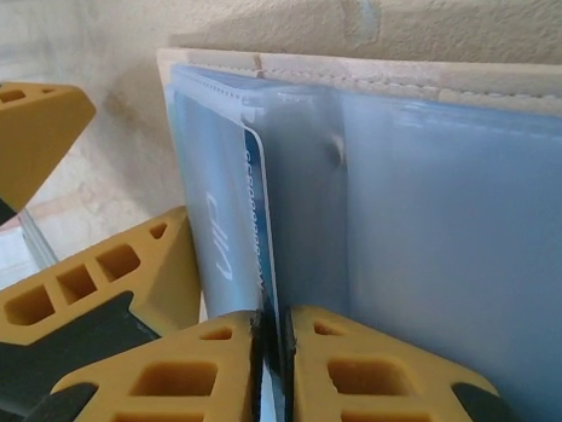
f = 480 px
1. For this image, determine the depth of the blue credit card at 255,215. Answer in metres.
0.090 meters
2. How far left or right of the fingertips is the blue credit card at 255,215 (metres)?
0.004 meters to the left
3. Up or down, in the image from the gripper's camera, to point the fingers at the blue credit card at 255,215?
up
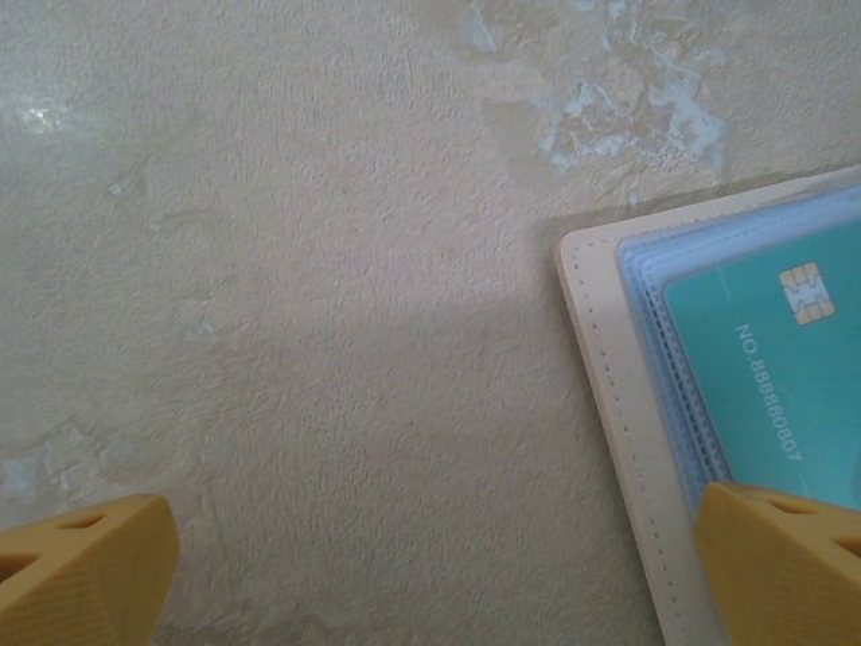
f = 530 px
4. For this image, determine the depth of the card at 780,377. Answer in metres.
0.101 meters
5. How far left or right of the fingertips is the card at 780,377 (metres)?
0.069 meters to the right
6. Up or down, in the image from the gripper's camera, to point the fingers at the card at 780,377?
up
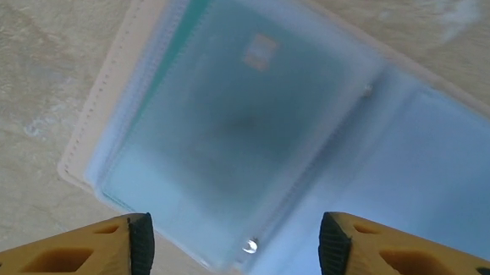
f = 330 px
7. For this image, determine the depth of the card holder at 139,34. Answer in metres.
0.122 meters
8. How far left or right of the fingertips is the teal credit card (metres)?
0.006 meters to the left
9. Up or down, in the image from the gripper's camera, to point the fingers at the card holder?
up
